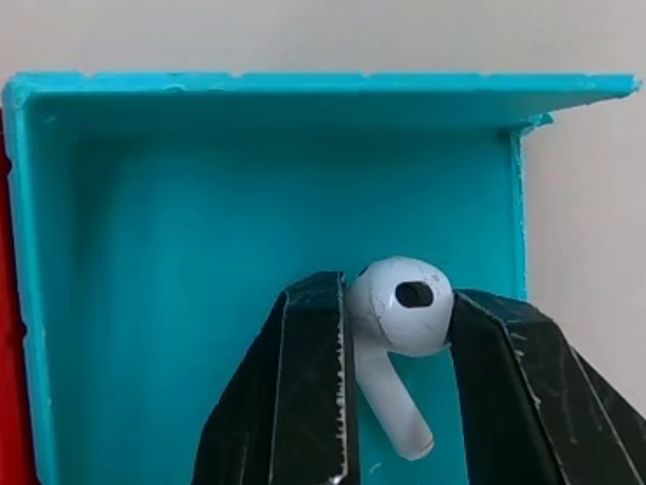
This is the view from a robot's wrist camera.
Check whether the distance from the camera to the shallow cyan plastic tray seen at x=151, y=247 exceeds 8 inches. No.
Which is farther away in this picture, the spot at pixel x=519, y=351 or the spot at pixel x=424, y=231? The spot at pixel x=424, y=231.
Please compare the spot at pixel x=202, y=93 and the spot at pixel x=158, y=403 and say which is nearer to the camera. The spot at pixel x=202, y=93.
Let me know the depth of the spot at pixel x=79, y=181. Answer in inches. Approximately 3.8 inches.
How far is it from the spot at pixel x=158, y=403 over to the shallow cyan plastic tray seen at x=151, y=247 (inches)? Approximately 0.9 inches.
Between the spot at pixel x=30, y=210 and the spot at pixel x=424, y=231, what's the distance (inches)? Approximately 2.4 inches.
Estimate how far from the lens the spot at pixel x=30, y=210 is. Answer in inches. Approximately 3.1 inches.
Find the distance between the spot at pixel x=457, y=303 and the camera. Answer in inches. Approximately 3.7 inches.
